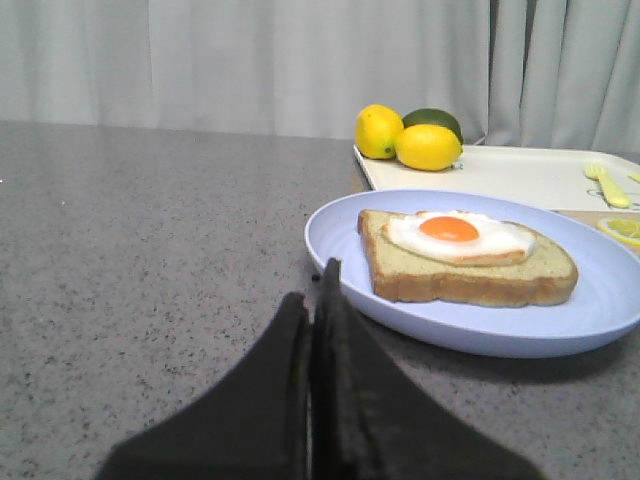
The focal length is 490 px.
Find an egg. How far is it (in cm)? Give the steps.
Position in the image: (456, 237)
Endpoints: (383, 227), (533, 247)
Size in the image = sqrt((533 - 383)^2 + (247 - 227)^2) = 151 px
Real size ≈ 10.1 cm
Depth = focal length * real size / size in the image = 490 * 10.1 / 151 = 32.8 cm
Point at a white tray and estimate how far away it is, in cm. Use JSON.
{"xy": [538, 177], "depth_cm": 62.8}
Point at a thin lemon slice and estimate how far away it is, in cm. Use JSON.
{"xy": [623, 229], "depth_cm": 41.1}
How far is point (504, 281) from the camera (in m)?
0.306
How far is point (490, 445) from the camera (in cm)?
6.2
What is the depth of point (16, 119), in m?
0.753
